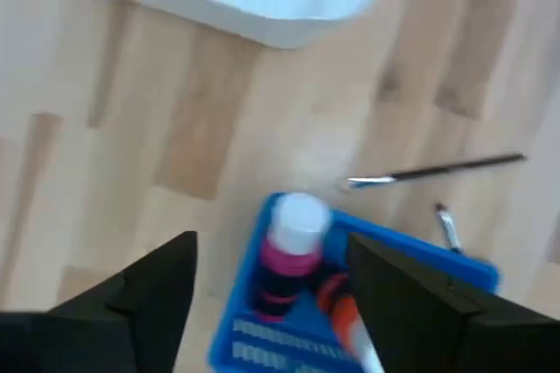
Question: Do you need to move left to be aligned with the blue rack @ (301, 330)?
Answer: Nope.

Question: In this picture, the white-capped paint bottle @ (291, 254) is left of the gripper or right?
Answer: Right.

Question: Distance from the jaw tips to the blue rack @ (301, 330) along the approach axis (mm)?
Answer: Roughly 110 mm.

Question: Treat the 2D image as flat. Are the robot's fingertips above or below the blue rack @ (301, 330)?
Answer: Above.

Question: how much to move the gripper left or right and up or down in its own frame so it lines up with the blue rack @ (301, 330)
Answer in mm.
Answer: 36 mm to the right, 138 mm down.

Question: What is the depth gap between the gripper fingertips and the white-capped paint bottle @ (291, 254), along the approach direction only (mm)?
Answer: Roughly 59 mm.

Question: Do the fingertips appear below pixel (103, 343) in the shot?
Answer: Nope.

